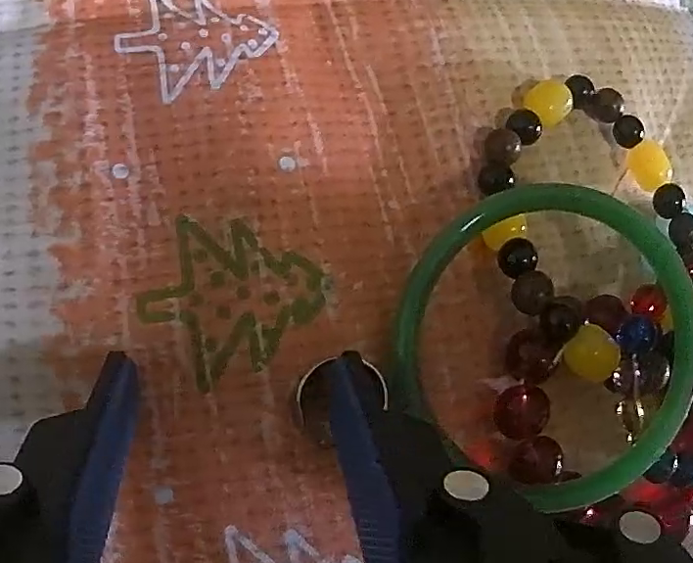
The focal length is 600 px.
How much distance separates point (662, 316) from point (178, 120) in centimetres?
12.5

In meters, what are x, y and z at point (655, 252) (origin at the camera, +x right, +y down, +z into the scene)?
(0.073, -0.005, 0.128)

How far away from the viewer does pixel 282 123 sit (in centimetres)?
14.2

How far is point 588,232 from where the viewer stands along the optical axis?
6.10 inches

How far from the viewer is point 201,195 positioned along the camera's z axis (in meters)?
0.13

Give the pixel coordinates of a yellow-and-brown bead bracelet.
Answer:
(549, 102)

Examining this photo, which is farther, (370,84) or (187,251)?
(370,84)

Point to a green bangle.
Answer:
[684, 319]

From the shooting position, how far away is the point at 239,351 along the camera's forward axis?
4.91 inches

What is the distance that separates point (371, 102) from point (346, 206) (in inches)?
1.19

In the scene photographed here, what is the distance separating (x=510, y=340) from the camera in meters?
0.14

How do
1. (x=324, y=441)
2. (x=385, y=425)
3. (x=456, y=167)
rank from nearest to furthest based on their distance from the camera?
(x=385, y=425), (x=324, y=441), (x=456, y=167)

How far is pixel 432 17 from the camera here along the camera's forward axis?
0.529ft

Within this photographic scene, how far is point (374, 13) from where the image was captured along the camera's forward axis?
0.16 metres

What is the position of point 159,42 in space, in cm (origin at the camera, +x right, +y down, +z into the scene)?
(-4.7, -6.1, 13.9)

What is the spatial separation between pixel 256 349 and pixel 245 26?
0.277 feet

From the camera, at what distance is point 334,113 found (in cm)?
14.6

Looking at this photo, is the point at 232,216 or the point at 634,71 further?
the point at 634,71

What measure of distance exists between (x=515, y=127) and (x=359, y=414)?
0.09 m
